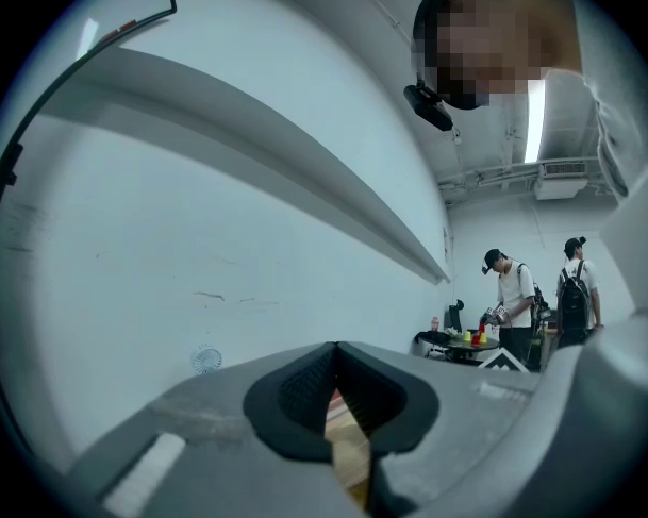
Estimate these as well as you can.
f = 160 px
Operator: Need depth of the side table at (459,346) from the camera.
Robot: 35.7 inches.
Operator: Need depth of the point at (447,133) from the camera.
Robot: 51.8 inches.
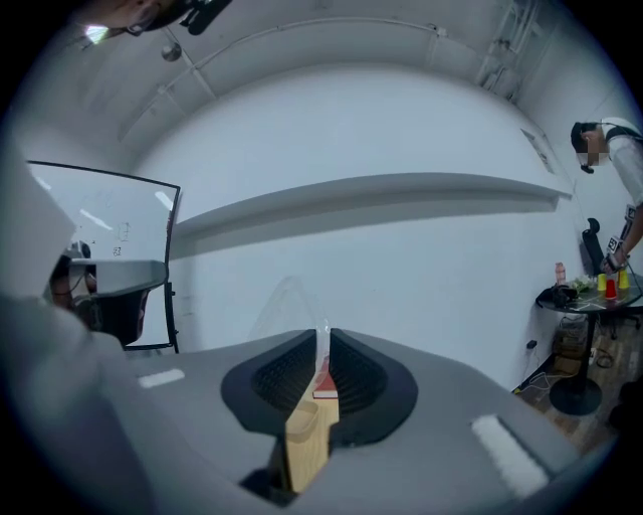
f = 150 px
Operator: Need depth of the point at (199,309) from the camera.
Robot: 27.5 inches.
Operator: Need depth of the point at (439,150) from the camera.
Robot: 21.4 inches.
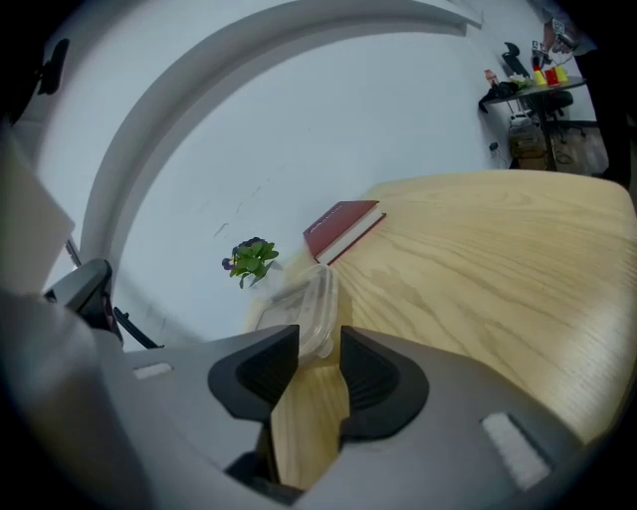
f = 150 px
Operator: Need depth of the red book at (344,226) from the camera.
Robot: 11.7 inches.
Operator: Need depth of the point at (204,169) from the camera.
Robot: 15.2 inches.
